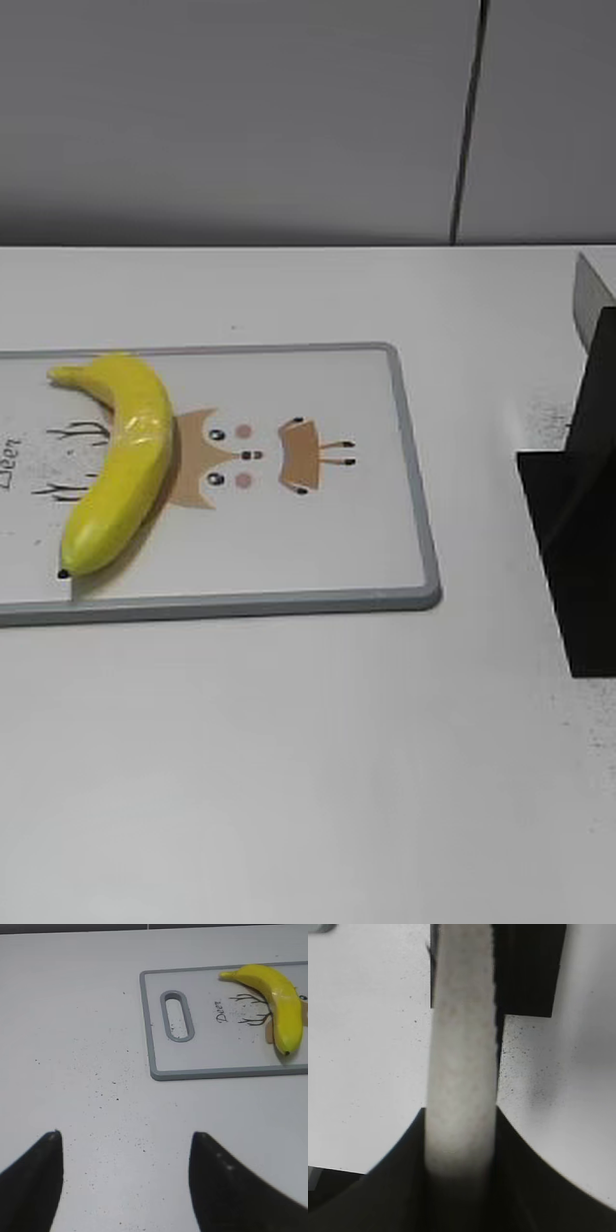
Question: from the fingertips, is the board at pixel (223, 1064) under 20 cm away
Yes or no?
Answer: No.

